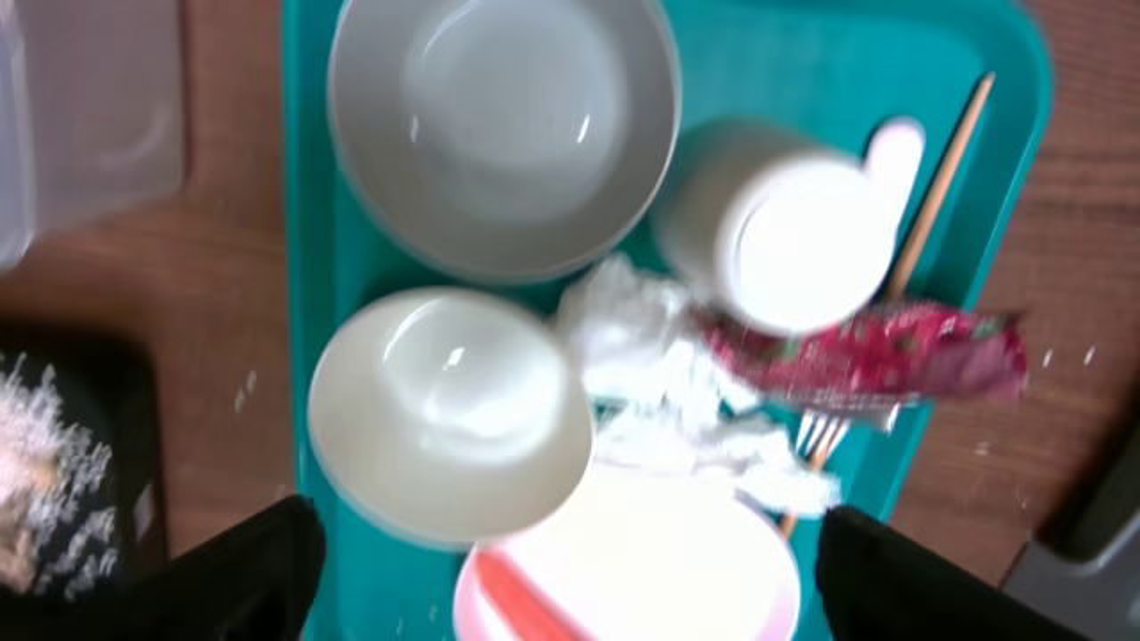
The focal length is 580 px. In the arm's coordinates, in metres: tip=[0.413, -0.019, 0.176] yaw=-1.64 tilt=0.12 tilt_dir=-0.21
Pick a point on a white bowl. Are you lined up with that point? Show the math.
White bowl: pixel (453, 417)
Where the gripper would land: (563, 282)
Offset right in the image ≈ -0.055 m
Offset up in the image ≈ -0.077 m
Image right, in the arm's axes = (cos(yaw), sin(yaw)) = (cos(-1.64), sin(-1.64)) = (-0.069, -0.998)
Image up, in the arm's axes = (-sin(yaw), cos(yaw)) = (0.998, -0.069)
Move = offset right * image right + offset up * image up = -0.055 * (-0.069, -0.998) + (-0.077) * (0.998, -0.069) = (-0.073, 0.060) m
Goal = tip + move = (0.413, -0.019) + (-0.073, 0.060) = (0.340, 0.041) m
Distance to move = sqrt((-0.073)^2 + 0.060^2) = 0.094 m
Lined up (within 0.02 m)? 0.094 >= 0.02, so no
